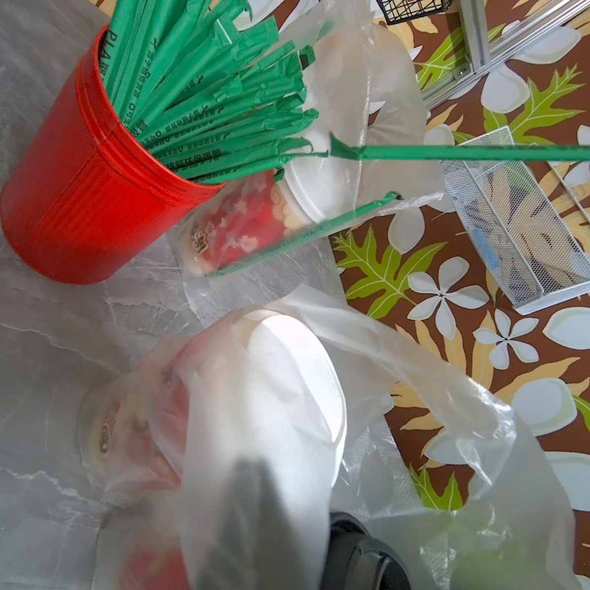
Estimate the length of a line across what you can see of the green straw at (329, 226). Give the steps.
Physical span ≈ 20.9 cm
Edge pixels: (216, 276), (399, 196)
Span in pixels = √((399 - 216)² + (276 - 196)²) = 200 px
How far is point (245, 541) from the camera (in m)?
0.066
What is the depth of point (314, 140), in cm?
27.6
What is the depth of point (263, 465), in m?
0.122
